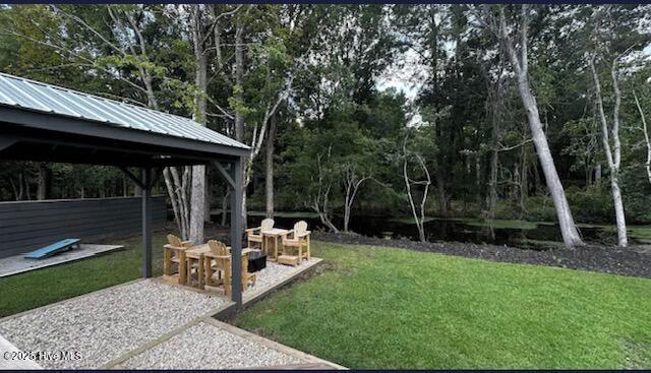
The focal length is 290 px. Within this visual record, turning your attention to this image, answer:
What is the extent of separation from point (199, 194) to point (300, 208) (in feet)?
33.5

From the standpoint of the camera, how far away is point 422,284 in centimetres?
479

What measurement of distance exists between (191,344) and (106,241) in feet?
24.7

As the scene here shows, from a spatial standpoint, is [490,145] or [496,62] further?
[496,62]

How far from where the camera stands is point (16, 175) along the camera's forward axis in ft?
43.1

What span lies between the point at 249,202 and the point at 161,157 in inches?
499

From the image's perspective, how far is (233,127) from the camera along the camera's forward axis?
1066 cm

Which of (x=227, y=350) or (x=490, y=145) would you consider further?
(x=490, y=145)

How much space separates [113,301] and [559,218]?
9.79m

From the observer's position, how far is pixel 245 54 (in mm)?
8797

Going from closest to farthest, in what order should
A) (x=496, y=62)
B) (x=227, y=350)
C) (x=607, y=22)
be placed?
(x=227, y=350), (x=607, y=22), (x=496, y=62)

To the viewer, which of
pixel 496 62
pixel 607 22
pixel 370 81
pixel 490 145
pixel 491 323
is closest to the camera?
pixel 491 323

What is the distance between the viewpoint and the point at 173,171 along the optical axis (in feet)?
23.3

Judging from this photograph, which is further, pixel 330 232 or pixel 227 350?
pixel 330 232

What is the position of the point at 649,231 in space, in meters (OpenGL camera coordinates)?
(11.45, -1.58, -10.33)

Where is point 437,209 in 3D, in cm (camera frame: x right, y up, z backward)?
(629, -131, -1636)

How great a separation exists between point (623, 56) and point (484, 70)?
4.38 metres

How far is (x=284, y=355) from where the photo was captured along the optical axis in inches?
105

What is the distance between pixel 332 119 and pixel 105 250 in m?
8.06

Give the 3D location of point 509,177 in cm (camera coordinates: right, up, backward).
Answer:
(1074, 54, -1709)

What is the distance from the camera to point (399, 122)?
11008 millimetres

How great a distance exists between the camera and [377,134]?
1142 cm

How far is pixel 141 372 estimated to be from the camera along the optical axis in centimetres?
240
